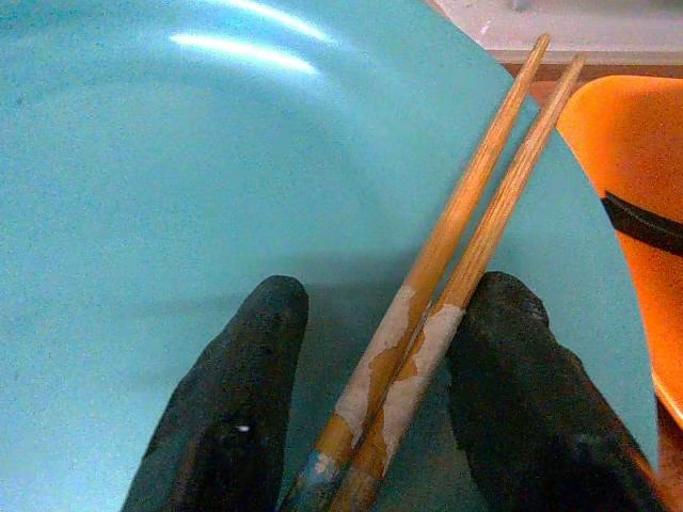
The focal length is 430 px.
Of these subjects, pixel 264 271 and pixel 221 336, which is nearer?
pixel 221 336

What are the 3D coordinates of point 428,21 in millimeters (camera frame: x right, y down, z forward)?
(29, -75, 140)

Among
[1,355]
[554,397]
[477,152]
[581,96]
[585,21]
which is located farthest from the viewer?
[585,21]

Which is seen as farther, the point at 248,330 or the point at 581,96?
the point at 581,96

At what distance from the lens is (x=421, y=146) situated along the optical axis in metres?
0.13

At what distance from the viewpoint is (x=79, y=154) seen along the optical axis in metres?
0.12

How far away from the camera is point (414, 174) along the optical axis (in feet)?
0.41

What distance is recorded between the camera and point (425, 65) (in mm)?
135

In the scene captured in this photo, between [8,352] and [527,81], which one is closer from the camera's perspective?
[8,352]

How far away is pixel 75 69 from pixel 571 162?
14.7cm

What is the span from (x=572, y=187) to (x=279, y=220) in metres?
0.08

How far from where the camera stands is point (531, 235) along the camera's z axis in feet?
0.37

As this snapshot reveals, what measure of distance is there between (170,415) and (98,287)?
0.05 m

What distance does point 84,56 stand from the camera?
0.12 m

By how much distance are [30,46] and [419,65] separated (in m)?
0.11

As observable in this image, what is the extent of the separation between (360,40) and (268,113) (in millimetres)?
38

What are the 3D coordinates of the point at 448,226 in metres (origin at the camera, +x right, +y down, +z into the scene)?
(0.026, -0.006, 0.103)

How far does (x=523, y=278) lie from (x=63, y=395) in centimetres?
10.7

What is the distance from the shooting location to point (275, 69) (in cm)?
13.5

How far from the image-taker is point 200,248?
109 millimetres

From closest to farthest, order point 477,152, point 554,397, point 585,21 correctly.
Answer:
point 554,397 < point 477,152 < point 585,21

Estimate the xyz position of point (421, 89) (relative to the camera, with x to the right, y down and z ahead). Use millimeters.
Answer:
(25, -50, 132)

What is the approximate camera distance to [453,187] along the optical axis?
121 mm
